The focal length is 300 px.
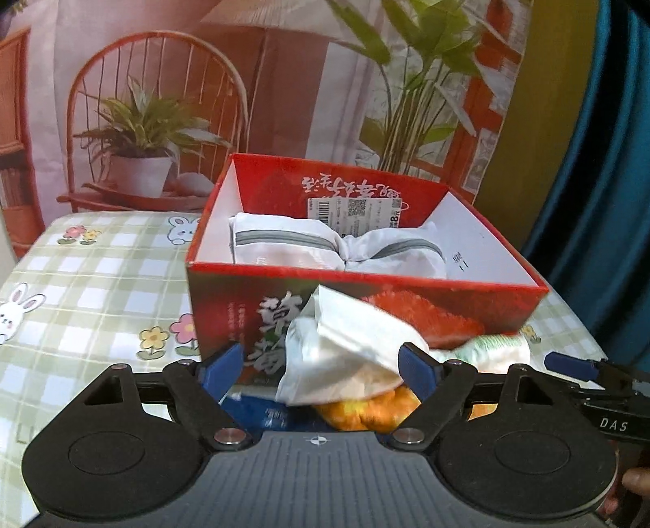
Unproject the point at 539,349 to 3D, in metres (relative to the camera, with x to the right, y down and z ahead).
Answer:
(0.314, 0.103, 0.341)

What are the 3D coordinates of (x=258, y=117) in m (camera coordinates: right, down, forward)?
(-0.105, -0.283, 0.479)

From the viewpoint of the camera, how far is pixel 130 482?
0.04 meters

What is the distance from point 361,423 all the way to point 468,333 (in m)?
0.12

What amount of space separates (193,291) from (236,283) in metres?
0.03

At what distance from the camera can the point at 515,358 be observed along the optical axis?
22.8cm

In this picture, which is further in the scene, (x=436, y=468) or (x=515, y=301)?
(x=515, y=301)

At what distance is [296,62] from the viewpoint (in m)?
0.42

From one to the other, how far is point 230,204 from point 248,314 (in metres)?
0.16

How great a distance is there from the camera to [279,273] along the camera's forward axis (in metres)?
0.17

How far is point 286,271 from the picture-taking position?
0.579 ft

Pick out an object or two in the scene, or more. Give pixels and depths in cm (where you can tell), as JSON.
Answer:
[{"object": "printed backdrop", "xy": [163, 81], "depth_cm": 40.7}, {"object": "blue curtain", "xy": [601, 203]}, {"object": "red cardboard box", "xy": [228, 309], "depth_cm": 18.8}, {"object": "orange floral pack", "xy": [366, 410], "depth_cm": 18.4}, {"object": "blue pack", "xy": [264, 414], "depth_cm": 19.3}]

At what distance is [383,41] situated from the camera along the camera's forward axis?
40.1 cm

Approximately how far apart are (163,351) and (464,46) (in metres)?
0.67

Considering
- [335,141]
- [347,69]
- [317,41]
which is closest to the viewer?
[317,41]

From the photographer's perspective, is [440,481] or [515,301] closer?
[440,481]

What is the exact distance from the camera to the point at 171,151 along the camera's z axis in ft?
1.62

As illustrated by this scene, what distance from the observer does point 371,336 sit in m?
0.17
